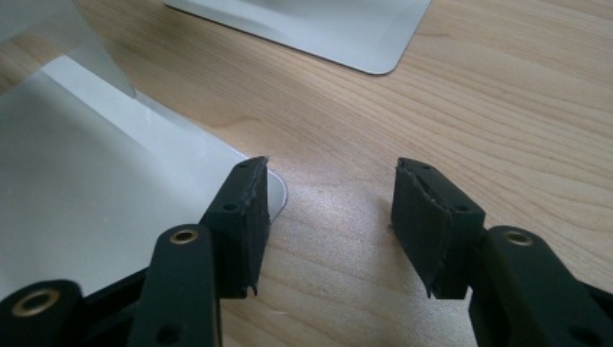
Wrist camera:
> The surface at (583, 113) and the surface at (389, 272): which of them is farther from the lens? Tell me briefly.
That's the surface at (583, 113).
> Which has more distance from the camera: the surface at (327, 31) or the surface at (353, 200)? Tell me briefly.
Farther: the surface at (327, 31)
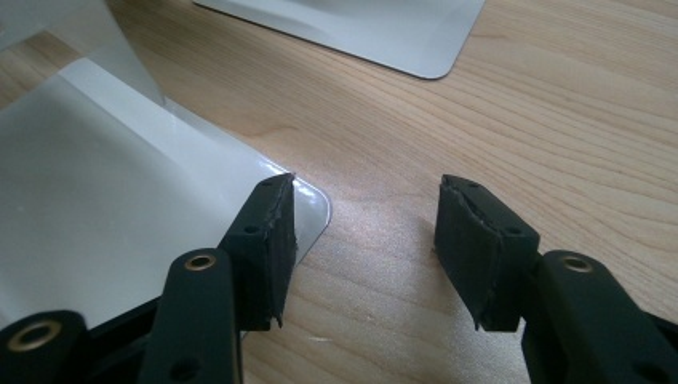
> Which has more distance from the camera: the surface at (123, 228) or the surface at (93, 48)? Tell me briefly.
Farther: the surface at (93, 48)
